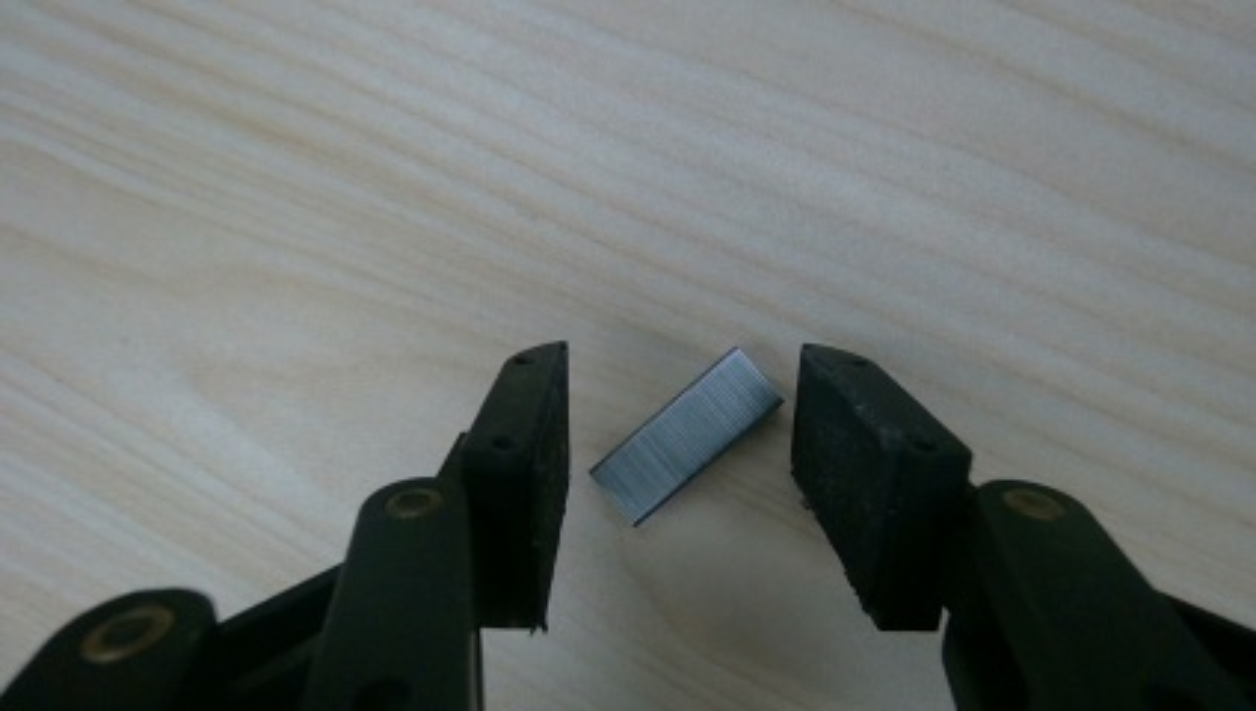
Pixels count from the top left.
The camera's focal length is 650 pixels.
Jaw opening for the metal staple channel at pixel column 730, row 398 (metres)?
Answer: 0.012 metres
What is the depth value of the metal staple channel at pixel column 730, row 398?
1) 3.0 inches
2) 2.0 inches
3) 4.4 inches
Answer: 3) 4.4 inches
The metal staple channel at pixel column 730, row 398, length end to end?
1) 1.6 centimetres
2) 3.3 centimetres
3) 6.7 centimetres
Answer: 2) 3.3 centimetres
